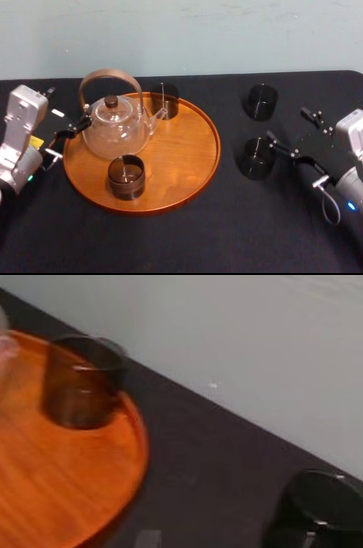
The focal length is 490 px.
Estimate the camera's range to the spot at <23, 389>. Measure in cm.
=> 46.3 cm
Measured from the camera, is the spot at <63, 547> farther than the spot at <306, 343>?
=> no
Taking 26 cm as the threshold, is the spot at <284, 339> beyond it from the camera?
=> yes
